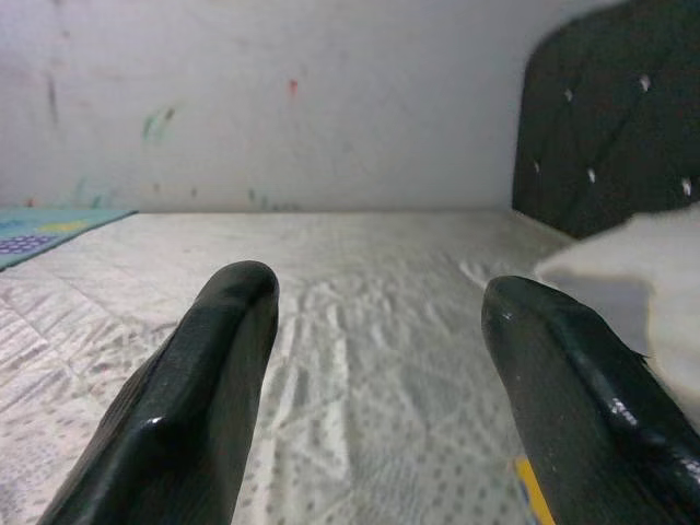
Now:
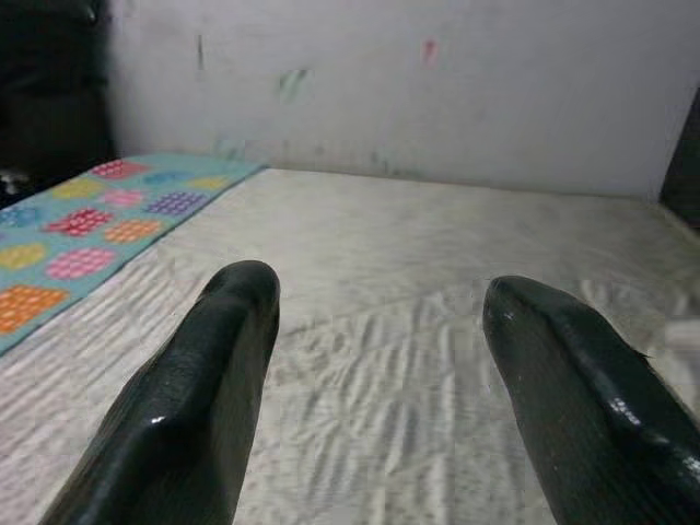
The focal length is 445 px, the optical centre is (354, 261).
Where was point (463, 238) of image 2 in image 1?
[344, 245]
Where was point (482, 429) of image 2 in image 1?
[380, 375]
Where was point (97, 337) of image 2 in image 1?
out of view
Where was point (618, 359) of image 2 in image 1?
on the gripper
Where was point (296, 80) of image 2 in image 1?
[163, 122]
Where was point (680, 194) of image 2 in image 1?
[526, 197]
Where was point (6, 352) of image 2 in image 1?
out of view
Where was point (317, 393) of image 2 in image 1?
hidden
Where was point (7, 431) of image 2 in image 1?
out of view
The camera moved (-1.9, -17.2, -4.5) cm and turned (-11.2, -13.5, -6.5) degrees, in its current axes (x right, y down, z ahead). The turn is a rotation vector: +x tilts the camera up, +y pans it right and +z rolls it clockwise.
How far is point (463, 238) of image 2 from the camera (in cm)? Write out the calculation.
Same point in image 1: (344, 245)
Lens distortion: small
With the camera's turn undone = (344, 245) rotated by (11.2, 13.5, 6.5) degrees = (459, 160)
Disparity in y = 160 - 238 = -78 px
Pixels from centre = 160 - 261 = -101 px
Depth = (focal length × move down - pixels from centre × move ahead) / disparity = (445 × (-17.2) - (-101) × (-4.5)) / (-78) = (-7654 - 454.5) / (-78) = -8108.5 / (-78) = 104.0 cm
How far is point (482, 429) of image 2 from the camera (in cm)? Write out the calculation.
Same point in image 1: (380, 375)
Lens distortion: small
With the camera's turn undone = (380, 375) rotated by (11.2, 13.5, 6.5) degrees = (478, 296)
Disparity in y = 296 - 429 = -133 px
Pixels from centre = 296 - 261 = 35 px
Depth = (focal length × move down - pixels from centre × move ahead) / disparity = (445 × (-17.2) - 35 × (-4.5)) / (-133) = (-7654 - (-157.5)) / (-133) = -7496.5 / (-133) = 56.4 cm
